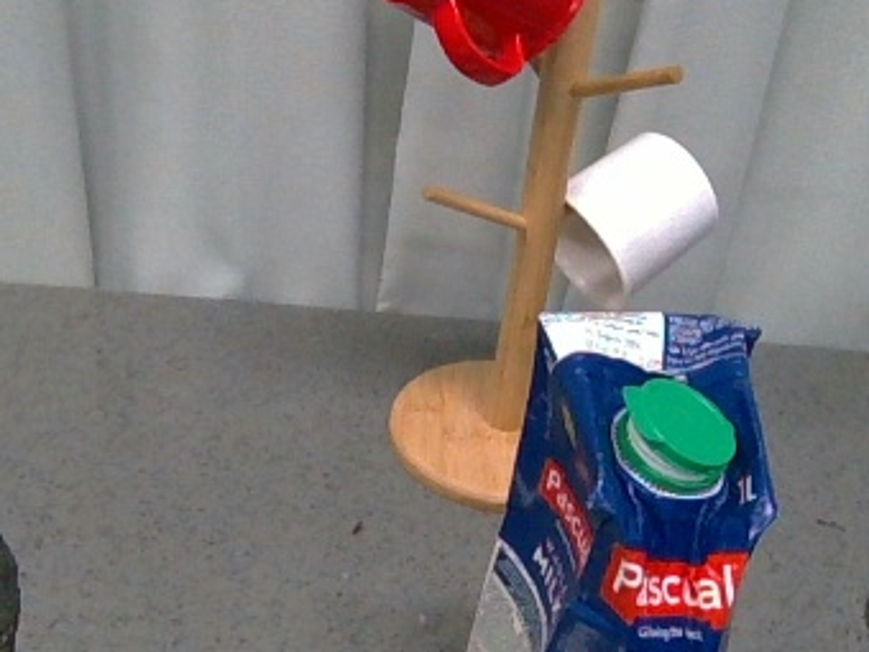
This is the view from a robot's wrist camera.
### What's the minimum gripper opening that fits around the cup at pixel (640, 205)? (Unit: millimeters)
64 millimeters.

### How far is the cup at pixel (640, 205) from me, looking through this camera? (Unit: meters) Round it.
0.51 meters.

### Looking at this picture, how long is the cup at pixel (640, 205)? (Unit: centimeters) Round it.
9 centimeters.

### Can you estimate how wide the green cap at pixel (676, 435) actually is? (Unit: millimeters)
30 millimeters.

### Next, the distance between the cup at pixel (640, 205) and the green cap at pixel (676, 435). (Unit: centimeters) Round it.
27 centimeters.

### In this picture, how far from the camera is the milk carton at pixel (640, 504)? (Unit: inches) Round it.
11 inches.

